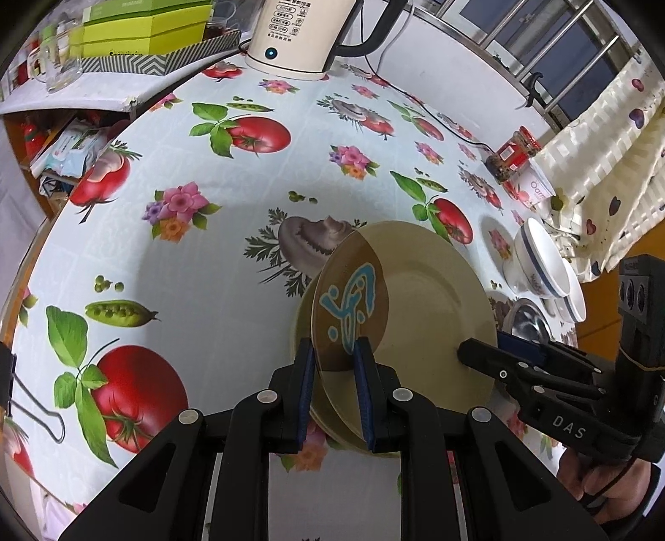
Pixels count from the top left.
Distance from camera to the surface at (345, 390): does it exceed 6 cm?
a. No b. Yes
b
